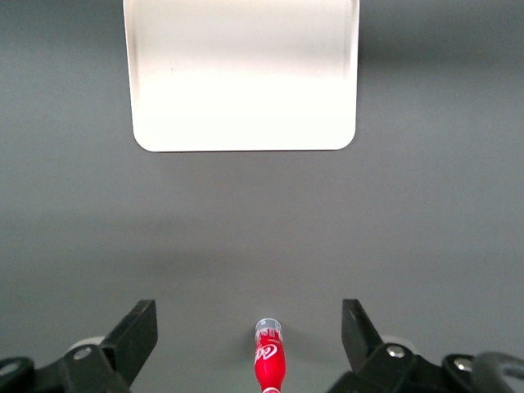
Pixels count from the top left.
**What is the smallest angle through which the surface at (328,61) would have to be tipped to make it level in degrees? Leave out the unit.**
0

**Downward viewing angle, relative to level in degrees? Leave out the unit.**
79

